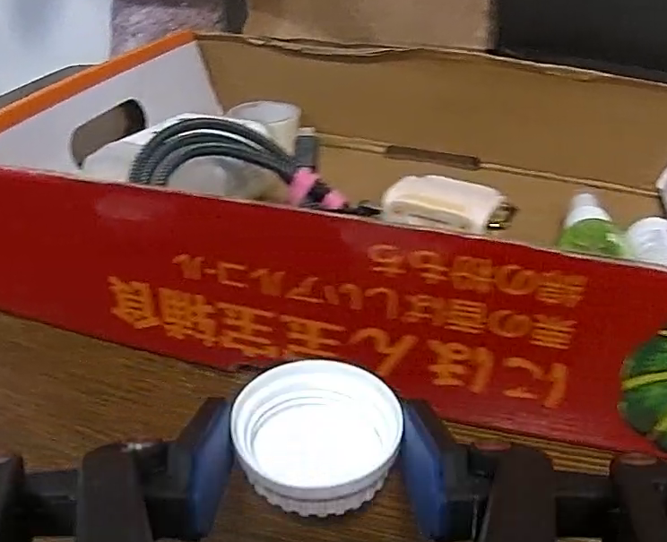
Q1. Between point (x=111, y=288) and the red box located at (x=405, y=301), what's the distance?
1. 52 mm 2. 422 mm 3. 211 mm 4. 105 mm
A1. 4.

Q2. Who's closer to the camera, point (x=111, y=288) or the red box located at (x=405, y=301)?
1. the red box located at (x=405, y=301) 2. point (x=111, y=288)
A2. 1.

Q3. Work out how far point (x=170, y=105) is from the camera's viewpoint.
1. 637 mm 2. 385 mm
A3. 2.

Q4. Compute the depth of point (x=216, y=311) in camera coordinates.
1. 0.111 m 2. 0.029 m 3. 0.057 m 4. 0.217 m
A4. 4.

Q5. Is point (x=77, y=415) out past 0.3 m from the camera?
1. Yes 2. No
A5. 2.

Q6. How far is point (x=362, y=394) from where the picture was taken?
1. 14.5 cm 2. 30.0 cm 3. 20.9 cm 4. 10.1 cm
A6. 1.

